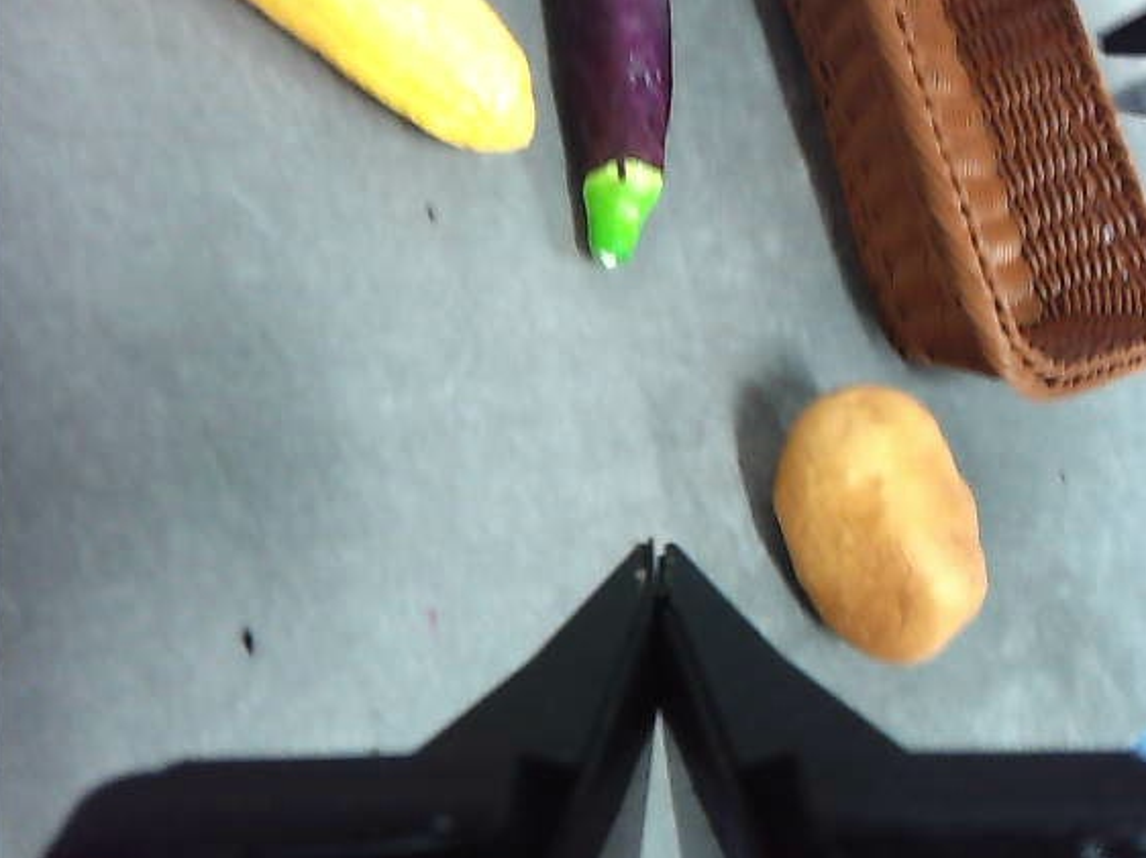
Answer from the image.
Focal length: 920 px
> Does the potato measure less than 20 cm from side to side?
yes
> What's the depth to the potato?
27.7 cm or so.
